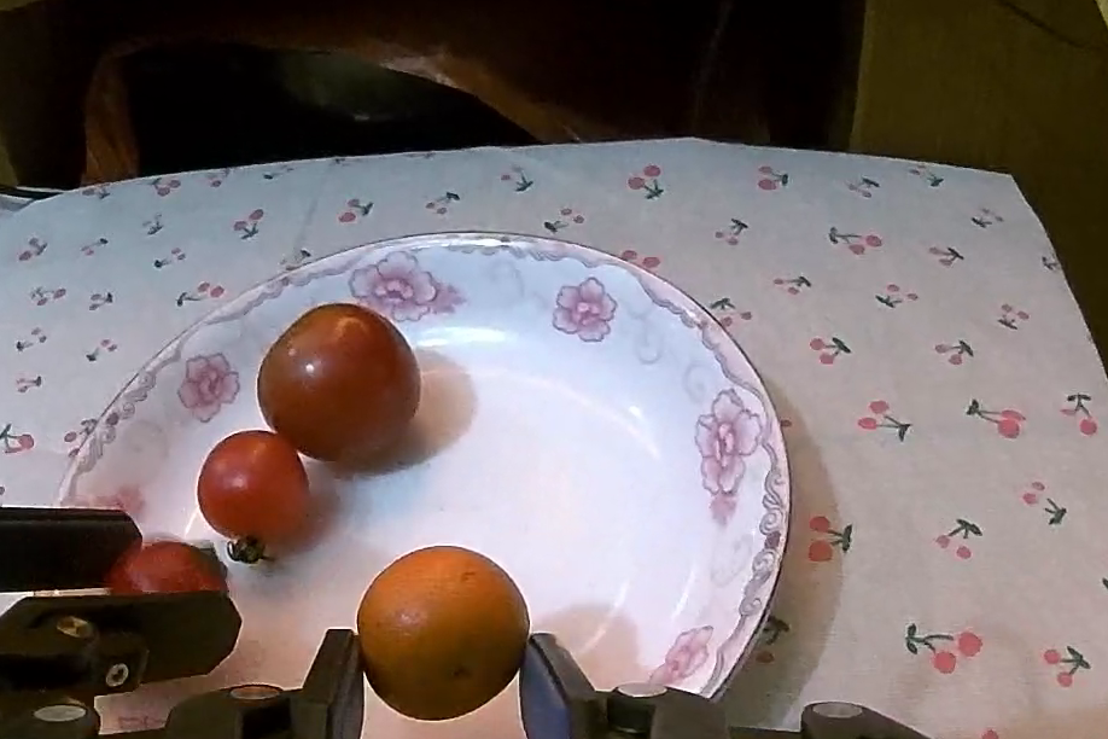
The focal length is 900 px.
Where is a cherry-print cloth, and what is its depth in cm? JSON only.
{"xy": [972, 575], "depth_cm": 18.8}
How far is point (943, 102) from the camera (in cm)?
28.1
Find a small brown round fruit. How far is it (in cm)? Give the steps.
Pixel: (442, 623)
Endpoints: (404, 557), (479, 707)
Size in the image = √((479 - 404)² + (707 - 557)²) = 168 px
Real size ≈ 2.7 cm
Distance from the camera = focal length · real size / size in the image = 900 · 2.7 / 168 = 14.5 cm
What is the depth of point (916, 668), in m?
0.177
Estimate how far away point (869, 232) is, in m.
0.276
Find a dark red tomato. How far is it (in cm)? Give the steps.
Pixel: (342, 373)
Endpoints: (283, 334), (403, 436)
Size in the image = √((403 - 283)² + (436 - 334)²) = 157 px
Real size ≈ 4.0 cm
Distance from the camera = focal length · real size / size in the image = 900 · 4.0 / 157 = 22.9 cm
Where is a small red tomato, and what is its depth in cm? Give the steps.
Pixel: (254, 493)
Endpoints: (228, 438), (281, 545)
Size in the image = √((281 - 228)² + (545 - 438)²) = 119 px
Real size ≈ 3.0 cm
Distance from the camera = focal length · real size / size in the image = 900 · 3.0 / 119 = 22.7 cm
